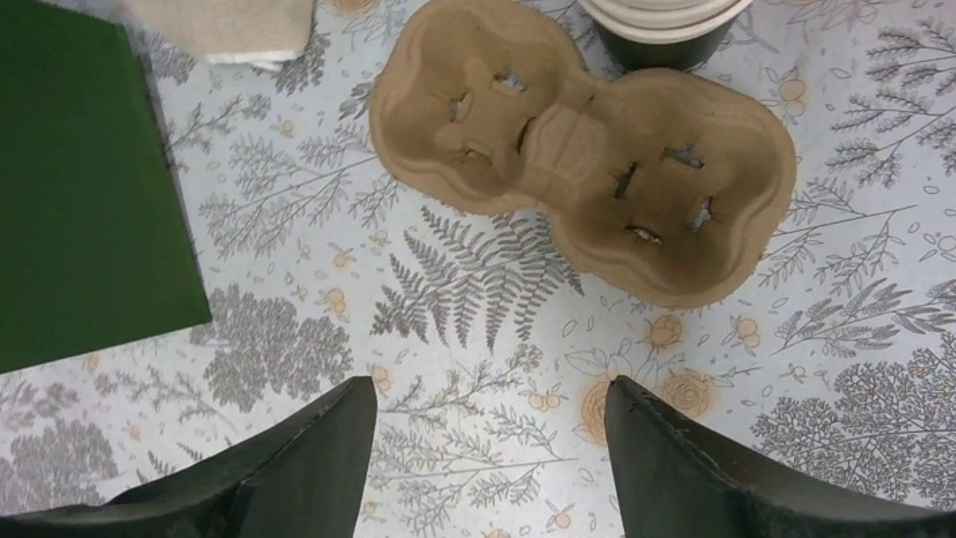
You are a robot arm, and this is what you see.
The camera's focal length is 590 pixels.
- lateral move to align with the green sheet at (58, 277): 24 cm to the left
- L/R of the brown moulded-pulp cup carrier at (650, 157) w.r.t. gripper: right
- gripper approach offset of the brown moulded-pulp cup carrier at (650, 157): 19 cm
